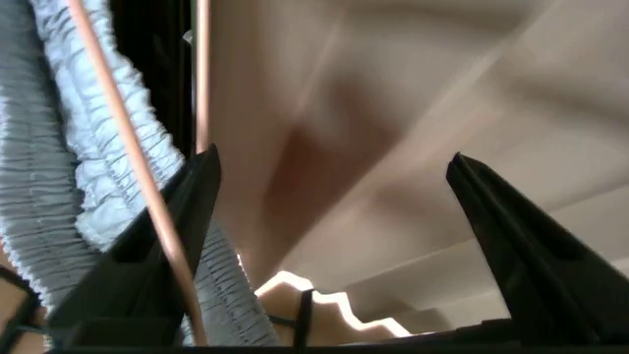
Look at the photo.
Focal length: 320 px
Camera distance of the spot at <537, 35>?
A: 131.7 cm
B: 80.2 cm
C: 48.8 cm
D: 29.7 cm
D
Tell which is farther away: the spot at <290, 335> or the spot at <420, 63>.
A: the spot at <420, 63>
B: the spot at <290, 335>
B
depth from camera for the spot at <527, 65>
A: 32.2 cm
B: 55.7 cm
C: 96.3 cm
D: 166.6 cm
A
